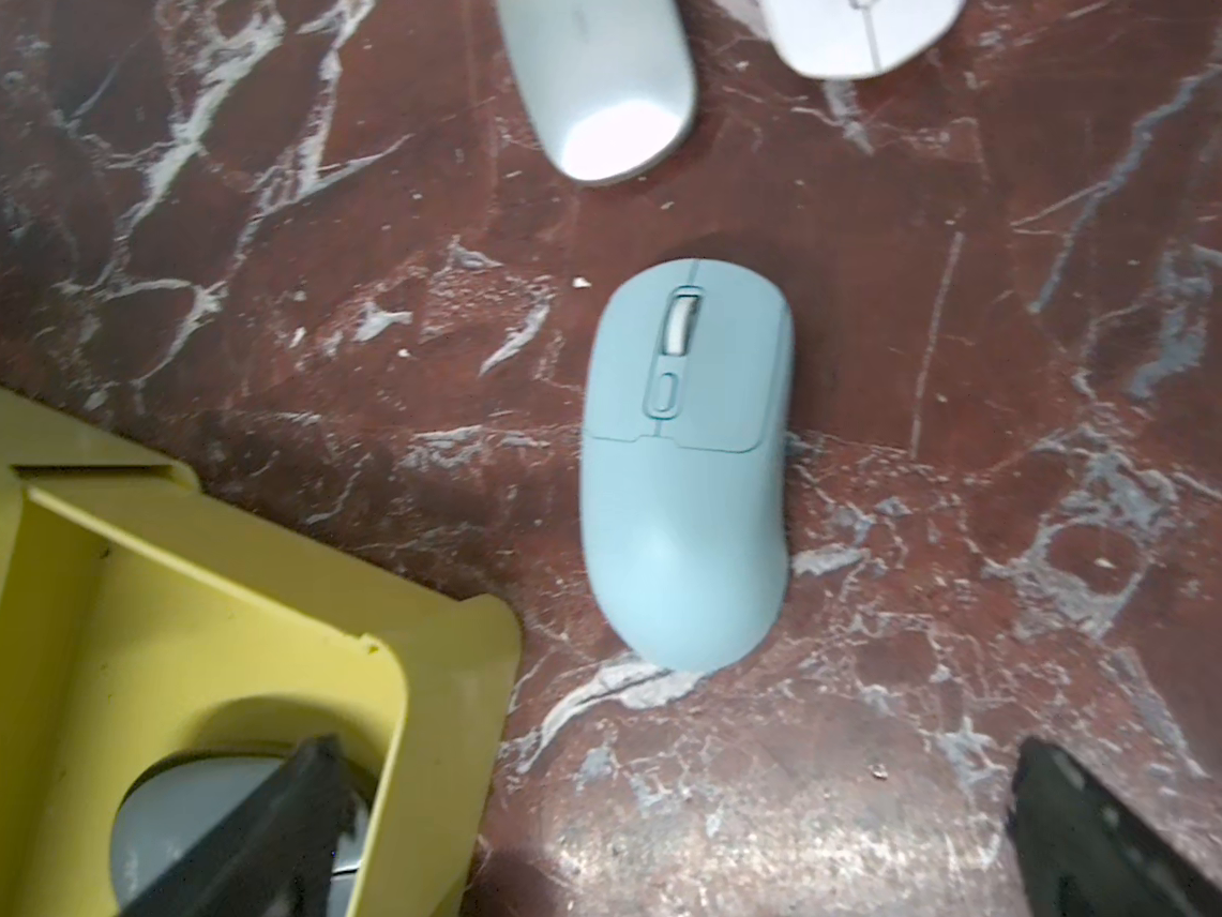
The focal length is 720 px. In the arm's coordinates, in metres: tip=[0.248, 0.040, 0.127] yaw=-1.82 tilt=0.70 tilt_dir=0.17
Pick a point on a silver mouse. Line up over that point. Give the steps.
Silver mouse: at (592, 13)
Spot straight below the gripper: (812, 630)
Gap right in the image ≈ -0.059 m
Gap up in the image ≈ 0.172 m
Image right, in the arm's axes = (cos(yaw), sin(yaw)) = (cos(-1.82), sin(-1.82)) = (-0.247, -0.969)
Image up, in the arm's axes = (-sin(yaw), cos(yaw)) = (0.969, -0.247)
Move = gap right × image right + gap up × image up = -0.059 × (-0.247, -0.969) + 0.172 × (0.969, -0.247) = (0.181, 0.015) m
New position = tip + move = (0.248, 0.040) + (0.181, 0.015) = (0.429, 0.055) m
Distance to move = √(0.181² + 0.015²) = 0.182 m
Already lined up (within 0.02 m)? 0.182 ≥ 0.02, so no
